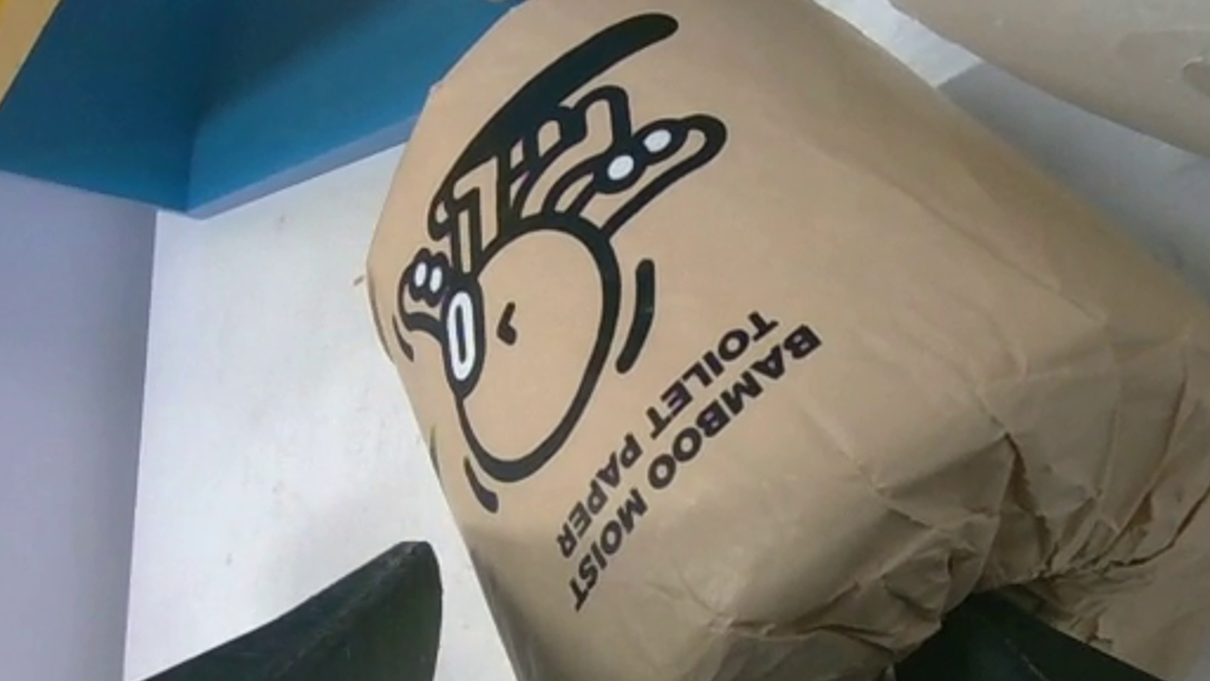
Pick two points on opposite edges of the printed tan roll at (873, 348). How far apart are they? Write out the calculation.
Actual size ≈ 9.0 cm
Endpoints: (459, 523), (1128, 242)
Apparent size = √((1128 − 459)² + (523 − 242)²) = 726 px
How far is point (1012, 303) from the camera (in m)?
0.099
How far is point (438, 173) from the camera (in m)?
0.154
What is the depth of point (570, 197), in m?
0.132
